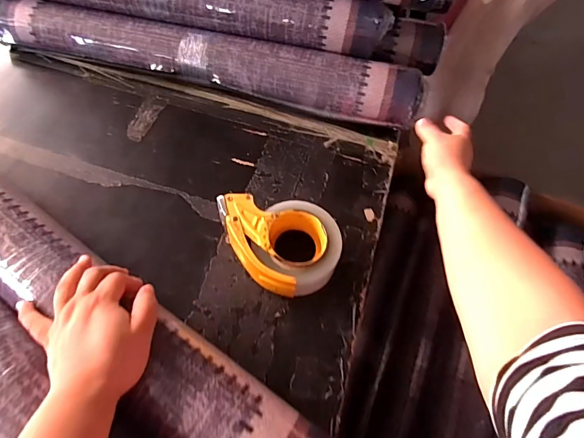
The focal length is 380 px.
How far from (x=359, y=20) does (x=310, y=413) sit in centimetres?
55.9

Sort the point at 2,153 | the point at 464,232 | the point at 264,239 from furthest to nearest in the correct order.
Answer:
1. the point at 2,153
2. the point at 264,239
3. the point at 464,232

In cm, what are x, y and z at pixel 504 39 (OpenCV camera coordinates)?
(64.8, -54.7, 110.5)

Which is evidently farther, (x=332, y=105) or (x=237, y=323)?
(x=332, y=105)

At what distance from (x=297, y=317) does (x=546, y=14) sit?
1.921m

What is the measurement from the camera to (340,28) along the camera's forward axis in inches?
23.18

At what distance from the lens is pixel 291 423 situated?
37.7 centimetres

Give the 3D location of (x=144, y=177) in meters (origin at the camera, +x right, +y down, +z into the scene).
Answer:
(-0.233, -0.066, 0.591)

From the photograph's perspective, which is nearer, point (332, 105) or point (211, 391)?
point (211, 391)

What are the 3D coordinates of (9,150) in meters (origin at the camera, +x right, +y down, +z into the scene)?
(-0.465, -0.114, 0.613)

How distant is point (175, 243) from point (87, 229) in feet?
0.420

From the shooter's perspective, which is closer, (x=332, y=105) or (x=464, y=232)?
(x=464, y=232)

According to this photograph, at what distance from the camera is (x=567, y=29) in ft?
5.439

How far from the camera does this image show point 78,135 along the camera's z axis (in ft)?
2.077

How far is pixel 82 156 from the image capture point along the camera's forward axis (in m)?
0.609

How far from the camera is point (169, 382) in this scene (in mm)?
378

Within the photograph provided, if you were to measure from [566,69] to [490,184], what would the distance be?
150.0cm

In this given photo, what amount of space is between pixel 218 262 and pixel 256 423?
0.222 meters

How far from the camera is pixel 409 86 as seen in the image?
1.929ft

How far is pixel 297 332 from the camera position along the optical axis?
493 millimetres

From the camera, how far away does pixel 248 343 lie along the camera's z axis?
1.593ft

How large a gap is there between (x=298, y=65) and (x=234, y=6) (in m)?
0.143

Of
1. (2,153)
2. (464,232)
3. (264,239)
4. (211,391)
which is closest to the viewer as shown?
(211,391)
